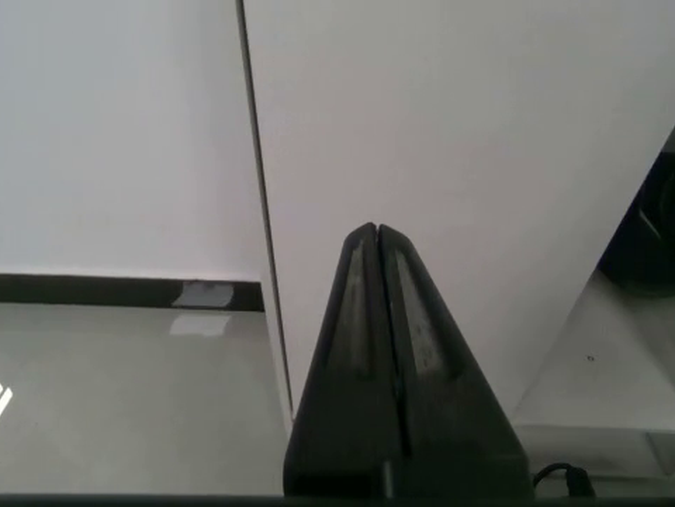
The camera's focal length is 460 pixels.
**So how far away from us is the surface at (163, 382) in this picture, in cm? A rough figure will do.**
Depth: 69 centimetres.

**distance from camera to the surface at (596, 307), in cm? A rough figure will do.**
It's about 63 centimetres away.

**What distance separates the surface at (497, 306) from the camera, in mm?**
Close to 405 millimetres.

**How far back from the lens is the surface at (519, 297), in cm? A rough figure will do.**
40 centimetres, roughly.

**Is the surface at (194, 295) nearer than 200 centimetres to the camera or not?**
Yes.

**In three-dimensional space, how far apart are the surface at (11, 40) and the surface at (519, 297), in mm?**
Looks like 603 millimetres.

